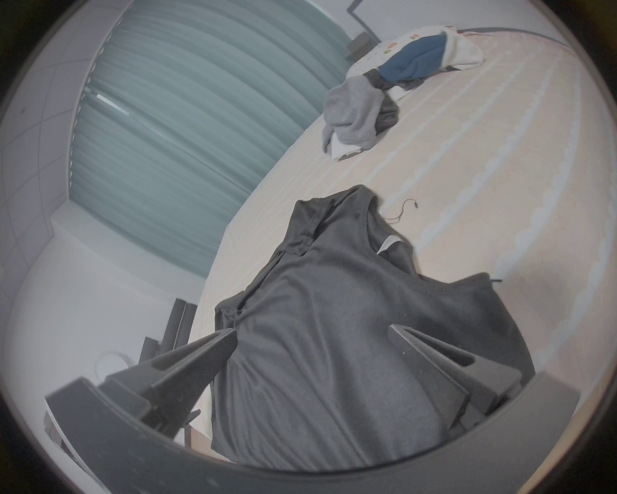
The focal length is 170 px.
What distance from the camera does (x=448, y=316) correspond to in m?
0.098

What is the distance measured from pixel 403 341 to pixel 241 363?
0.313 meters

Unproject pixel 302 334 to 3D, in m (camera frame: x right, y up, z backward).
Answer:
(-0.006, -0.115, -0.204)

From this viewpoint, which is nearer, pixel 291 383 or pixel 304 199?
pixel 291 383

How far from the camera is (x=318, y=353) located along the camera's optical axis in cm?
17.2

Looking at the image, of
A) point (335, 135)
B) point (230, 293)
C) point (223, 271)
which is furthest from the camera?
point (223, 271)

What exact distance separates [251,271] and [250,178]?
1314 millimetres

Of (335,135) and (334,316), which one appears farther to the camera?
(335,135)

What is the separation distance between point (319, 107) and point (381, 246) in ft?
4.950

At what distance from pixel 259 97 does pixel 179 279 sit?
7.968ft

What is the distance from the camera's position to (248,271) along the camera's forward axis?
46.1cm

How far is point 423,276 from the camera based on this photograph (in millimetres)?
137

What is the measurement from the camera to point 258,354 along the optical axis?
0.804 feet

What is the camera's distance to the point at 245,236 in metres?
0.699

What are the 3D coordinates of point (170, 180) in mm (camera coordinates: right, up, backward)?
(-1384, 671, -1308)

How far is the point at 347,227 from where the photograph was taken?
0.772 ft

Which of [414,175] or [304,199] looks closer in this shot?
[414,175]

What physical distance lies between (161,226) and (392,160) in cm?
237.1

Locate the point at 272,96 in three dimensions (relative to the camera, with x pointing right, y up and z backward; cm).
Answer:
(-28.5, 120.8, -103.4)

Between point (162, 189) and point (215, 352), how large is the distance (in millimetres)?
2061

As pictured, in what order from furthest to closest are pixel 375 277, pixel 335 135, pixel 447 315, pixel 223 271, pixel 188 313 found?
pixel 188 313 → pixel 223 271 → pixel 335 135 → pixel 375 277 → pixel 447 315

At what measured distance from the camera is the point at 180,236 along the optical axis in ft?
5.795

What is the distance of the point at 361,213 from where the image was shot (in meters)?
0.216
